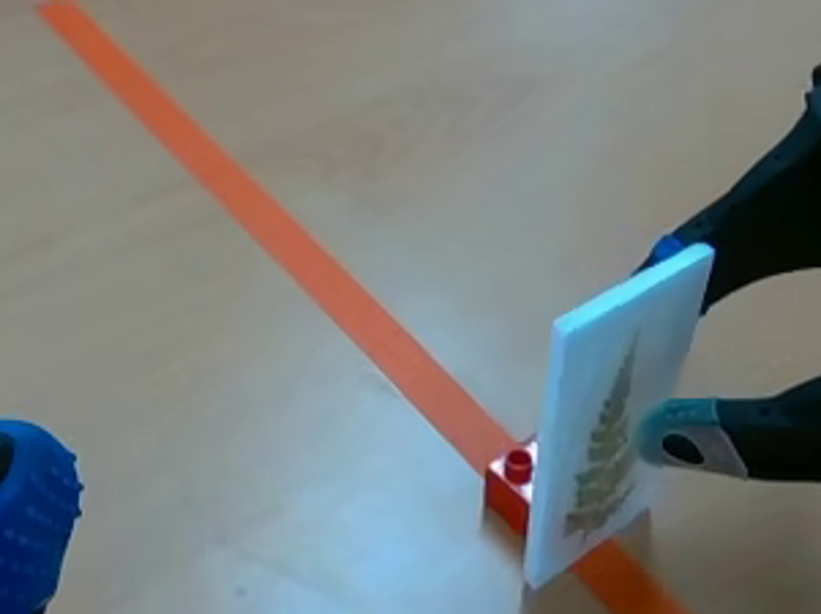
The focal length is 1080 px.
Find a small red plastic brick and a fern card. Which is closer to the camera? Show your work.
Small red plastic brick: pixel (500, 508), depth ≈ 36.0 cm
Fern card: pixel (623, 345), depth ≈ 27.8 cm
Depths: 27.8 < 36.0
Closer: fern card
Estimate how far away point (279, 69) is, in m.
0.512
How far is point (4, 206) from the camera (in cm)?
44.8
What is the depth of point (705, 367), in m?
0.407
